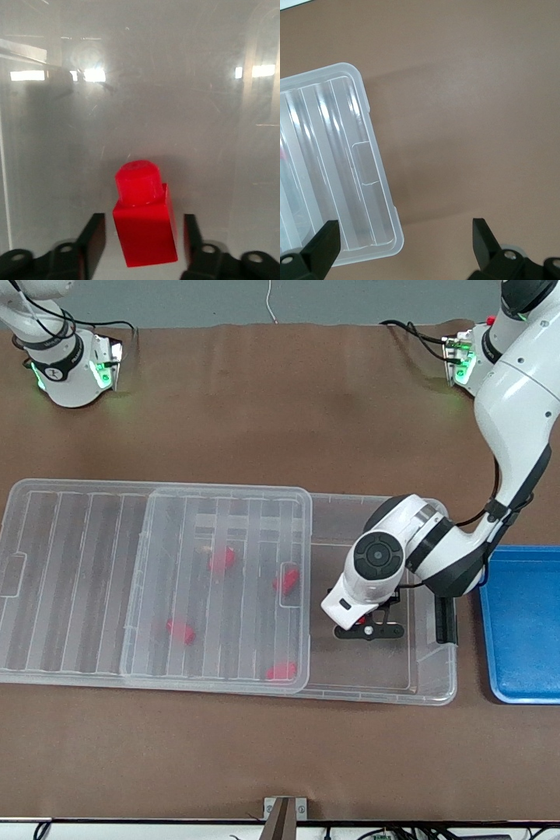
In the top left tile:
required vertical TCP shift to the block at (141, 220), wrist frame: Up by 0.9 in
